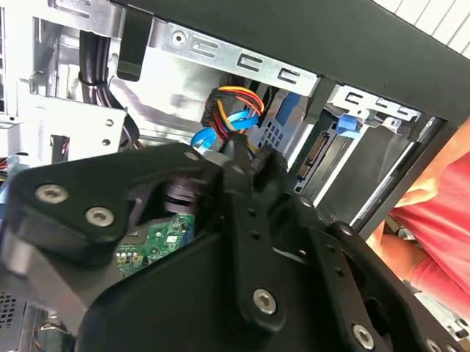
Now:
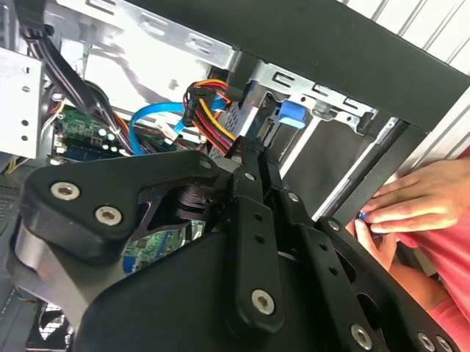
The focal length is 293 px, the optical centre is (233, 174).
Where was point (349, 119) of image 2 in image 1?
[393, 123]
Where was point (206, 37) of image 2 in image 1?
[296, 69]
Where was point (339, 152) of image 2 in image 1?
[370, 151]
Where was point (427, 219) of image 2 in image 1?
[416, 192]
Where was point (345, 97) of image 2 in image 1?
[399, 106]
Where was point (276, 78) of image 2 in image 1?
[348, 97]
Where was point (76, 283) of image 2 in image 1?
on the gripper
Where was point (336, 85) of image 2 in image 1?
[398, 98]
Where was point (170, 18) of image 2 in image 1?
[268, 55]
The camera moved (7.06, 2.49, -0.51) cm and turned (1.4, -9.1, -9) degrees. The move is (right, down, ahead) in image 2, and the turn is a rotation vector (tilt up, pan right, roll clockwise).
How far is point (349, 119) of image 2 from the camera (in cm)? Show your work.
Same point in image 1: (393, 123)
Lens distortion: small
Corrected for the turn = (393, 123) rotated by (-1.4, 9.1, 9) degrees = (465, 157)
Disparity in x = 465 - 349 = 116 px
Pixels from centre = 465 - 233 = 232 px
Depth = (focal length · move right - pixels from centre · move ahead) / disparity = (293 · 7.06 - 232 · (-0.51)) / 116 = (2068.58 - (-118.32)) / 116 = 2186.9 / 116 = 18.9 cm
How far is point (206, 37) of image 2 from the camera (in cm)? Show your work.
Same point in image 1: (296, 69)
Lens distortion: small
Corrected for the turn = (296, 69) rotated by (-1.4, 9.1, 9) degrees = (362, 87)
Disparity in x = 362 - 206 = 156 px
Pixels from centre = 362 - 233 = 129 px
Depth = (focal length · move right - pixels from centre · move ahead) / disparity = (293 · 7.06 - 129 · (-0.51)) / 156 = (2068.58 - (-65.79)) / 156 = 2134.37 / 156 = 13.7 cm
